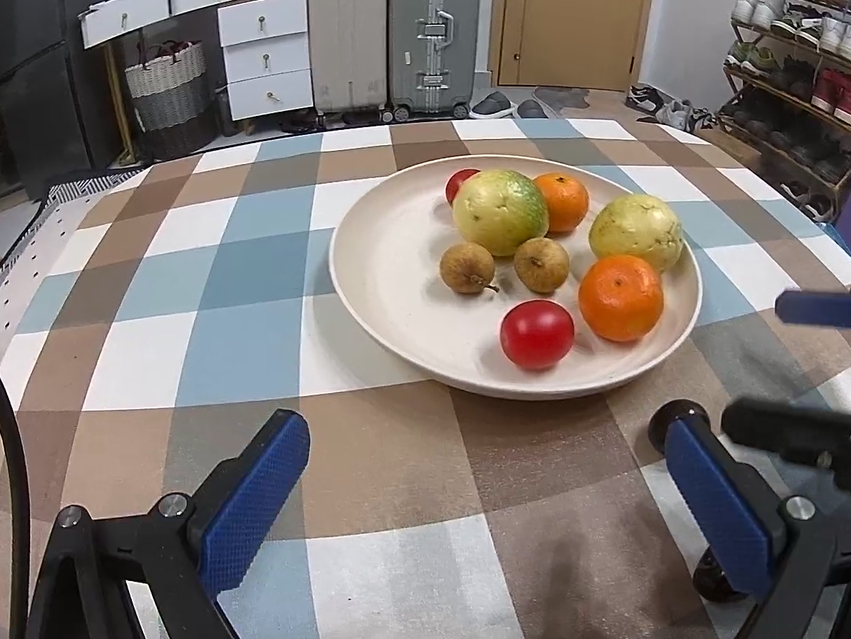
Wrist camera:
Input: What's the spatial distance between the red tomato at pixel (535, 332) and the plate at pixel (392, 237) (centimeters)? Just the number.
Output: 11.7
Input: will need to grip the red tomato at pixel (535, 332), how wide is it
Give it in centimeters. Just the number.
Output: 3.1
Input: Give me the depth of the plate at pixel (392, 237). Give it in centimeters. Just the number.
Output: 24.7
